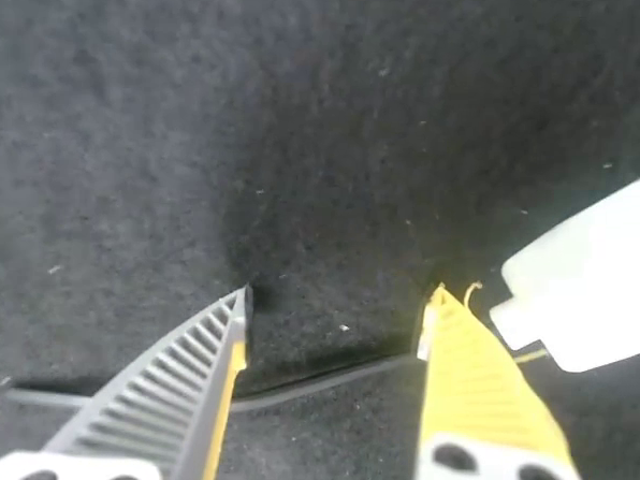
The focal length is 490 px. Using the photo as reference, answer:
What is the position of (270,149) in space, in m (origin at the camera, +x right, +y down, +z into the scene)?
(-0.011, -0.020, 0.109)

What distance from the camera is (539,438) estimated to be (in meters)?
0.076

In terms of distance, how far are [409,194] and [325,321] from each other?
0.041 meters

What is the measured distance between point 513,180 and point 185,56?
79mm

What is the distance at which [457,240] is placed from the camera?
0.124 meters

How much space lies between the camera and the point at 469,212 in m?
0.121

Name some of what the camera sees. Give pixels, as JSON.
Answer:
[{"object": "black cord", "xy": [293, 384]}]

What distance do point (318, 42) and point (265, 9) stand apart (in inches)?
0.48

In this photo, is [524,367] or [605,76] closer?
[605,76]

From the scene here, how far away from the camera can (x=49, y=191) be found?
110 mm

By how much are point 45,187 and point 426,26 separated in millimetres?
90

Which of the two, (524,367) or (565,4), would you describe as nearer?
(565,4)

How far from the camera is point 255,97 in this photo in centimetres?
10.4

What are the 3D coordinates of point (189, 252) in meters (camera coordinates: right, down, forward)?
(-0.032, 0.003, 0.120)

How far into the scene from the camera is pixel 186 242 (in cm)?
11.8

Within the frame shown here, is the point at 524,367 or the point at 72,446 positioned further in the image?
the point at 524,367

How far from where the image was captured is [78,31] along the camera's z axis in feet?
0.313

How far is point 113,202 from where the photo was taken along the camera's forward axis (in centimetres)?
11.2
